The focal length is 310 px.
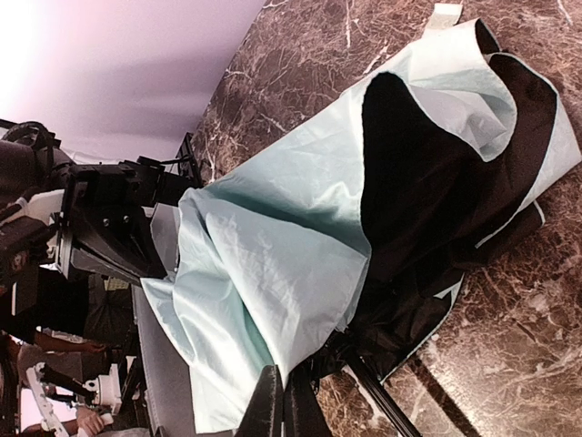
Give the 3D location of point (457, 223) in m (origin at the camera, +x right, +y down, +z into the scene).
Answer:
(0.103, 0.002, 0.163)

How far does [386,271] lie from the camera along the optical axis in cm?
18.4

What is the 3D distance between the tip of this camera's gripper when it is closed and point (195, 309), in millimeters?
56

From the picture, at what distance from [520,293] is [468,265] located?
41 mm

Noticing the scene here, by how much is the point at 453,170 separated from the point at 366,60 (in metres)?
0.191

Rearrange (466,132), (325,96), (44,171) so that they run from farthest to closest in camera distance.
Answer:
(325,96)
(44,171)
(466,132)

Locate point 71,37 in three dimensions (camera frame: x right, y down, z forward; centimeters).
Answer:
(-44.7, -38.4, 47.8)

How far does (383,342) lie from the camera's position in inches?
7.80

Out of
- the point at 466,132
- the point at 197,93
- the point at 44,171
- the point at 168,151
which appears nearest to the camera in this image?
the point at 466,132

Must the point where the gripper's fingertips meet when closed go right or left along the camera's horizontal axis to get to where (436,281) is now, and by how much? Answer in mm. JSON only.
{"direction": "right", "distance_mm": 95}

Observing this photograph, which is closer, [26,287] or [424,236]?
[424,236]

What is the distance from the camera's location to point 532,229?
14.8 cm

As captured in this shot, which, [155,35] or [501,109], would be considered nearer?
[501,109]

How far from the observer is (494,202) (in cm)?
15.2

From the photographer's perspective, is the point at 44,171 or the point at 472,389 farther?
the point at 44,171

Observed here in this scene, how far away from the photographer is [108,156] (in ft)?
2.339

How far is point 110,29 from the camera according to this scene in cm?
50.5

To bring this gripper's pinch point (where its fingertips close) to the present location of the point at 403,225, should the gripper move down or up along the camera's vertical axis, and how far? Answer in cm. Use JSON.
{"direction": "up", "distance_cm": 4.8}

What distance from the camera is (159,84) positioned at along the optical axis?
0.628m

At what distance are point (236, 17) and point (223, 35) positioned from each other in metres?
0.049

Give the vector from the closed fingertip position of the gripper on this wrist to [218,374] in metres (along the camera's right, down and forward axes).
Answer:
(-0.027, 0.014, 0.025)

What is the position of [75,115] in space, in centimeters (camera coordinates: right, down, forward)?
(-49.7, -24.9, 60.5)

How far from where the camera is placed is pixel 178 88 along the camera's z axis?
65.0 cm

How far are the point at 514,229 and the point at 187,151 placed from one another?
2.210 feet

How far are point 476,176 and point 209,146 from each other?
0.512 m

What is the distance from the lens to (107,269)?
20.7 cm

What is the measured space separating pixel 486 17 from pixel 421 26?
0.069 m
